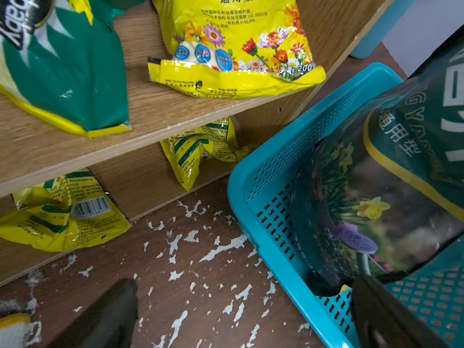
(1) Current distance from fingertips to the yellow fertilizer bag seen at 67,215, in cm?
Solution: about 16.3 cm
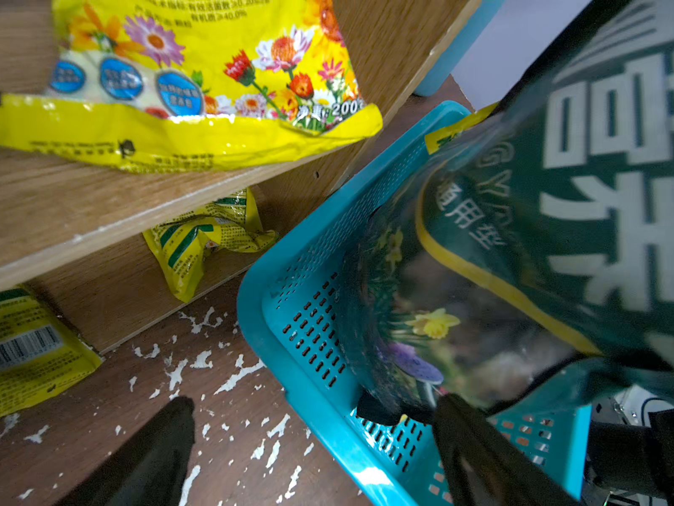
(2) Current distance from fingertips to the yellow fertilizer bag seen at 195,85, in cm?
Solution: about 10.5 cm
